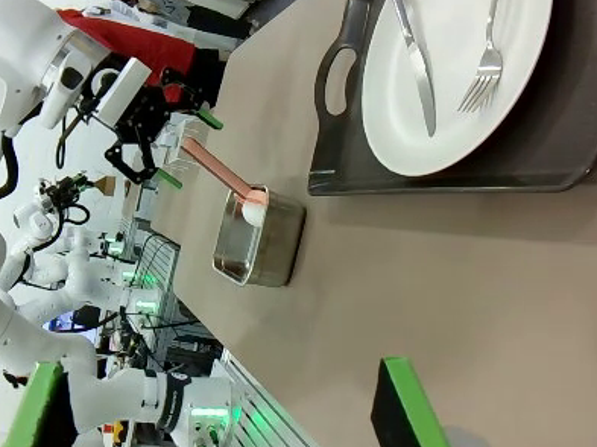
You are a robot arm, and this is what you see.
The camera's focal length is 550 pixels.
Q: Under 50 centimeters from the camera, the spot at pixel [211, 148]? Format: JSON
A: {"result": false}
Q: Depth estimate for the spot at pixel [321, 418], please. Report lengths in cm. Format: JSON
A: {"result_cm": 52.5}
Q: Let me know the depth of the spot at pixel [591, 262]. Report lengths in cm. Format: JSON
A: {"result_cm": 29.6}
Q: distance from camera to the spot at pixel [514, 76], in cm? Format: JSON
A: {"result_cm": 36.4}
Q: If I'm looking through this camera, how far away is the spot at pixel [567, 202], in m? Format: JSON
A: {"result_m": 0.323}
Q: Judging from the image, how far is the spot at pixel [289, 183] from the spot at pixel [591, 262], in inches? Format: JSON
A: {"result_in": 20.0}
